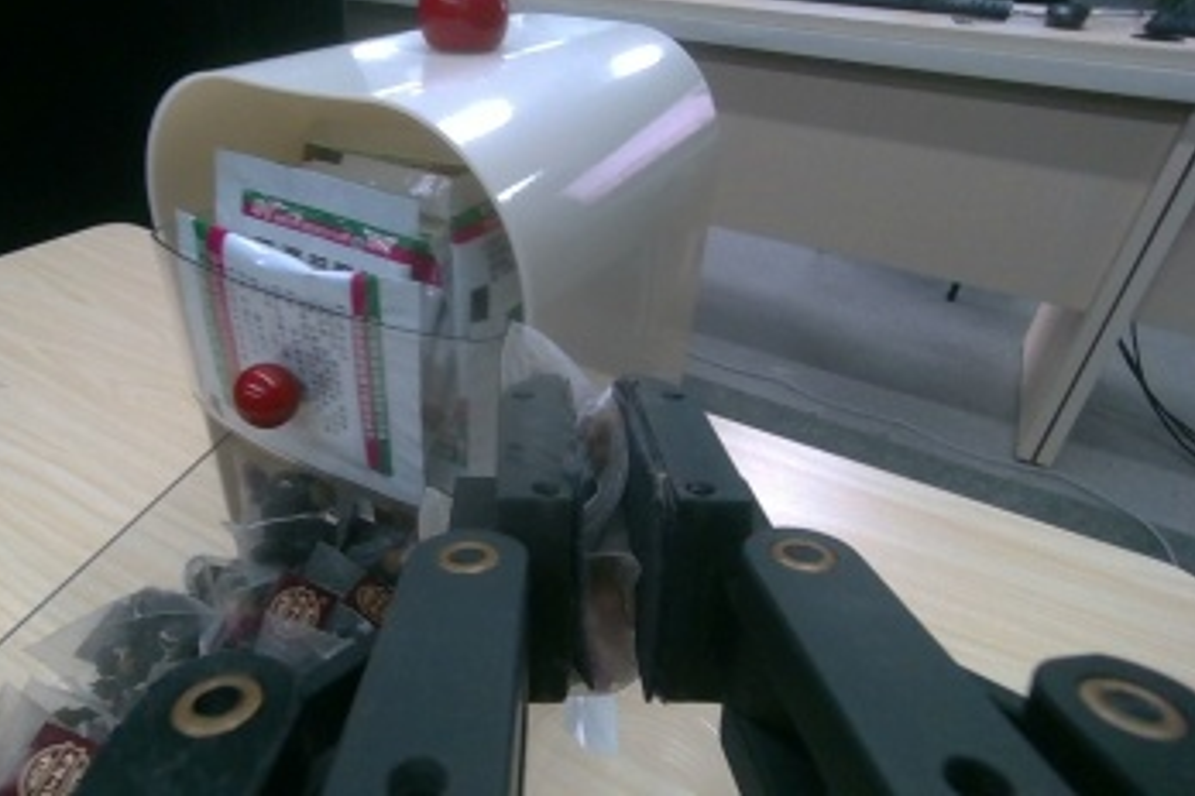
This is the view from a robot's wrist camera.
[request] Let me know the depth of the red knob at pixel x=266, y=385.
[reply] around 19 centimetres
